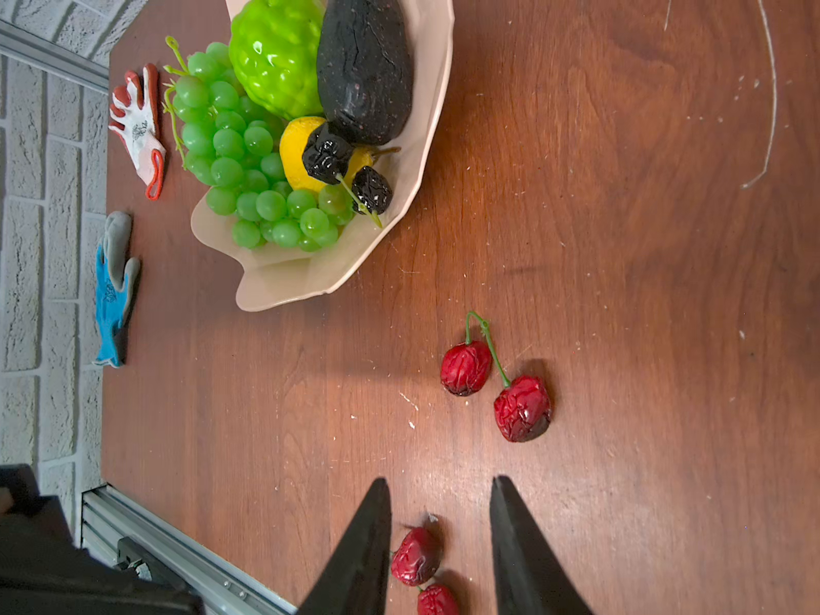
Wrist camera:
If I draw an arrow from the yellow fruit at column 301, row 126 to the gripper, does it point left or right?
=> Right.
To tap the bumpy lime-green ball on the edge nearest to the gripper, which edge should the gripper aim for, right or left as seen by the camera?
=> Right.
